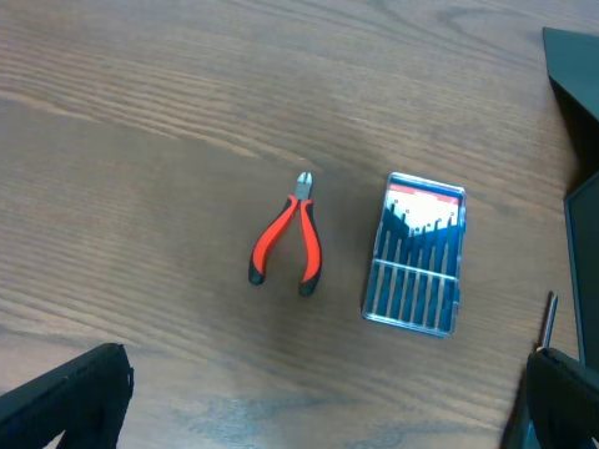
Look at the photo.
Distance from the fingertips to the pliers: 26.0 cm.
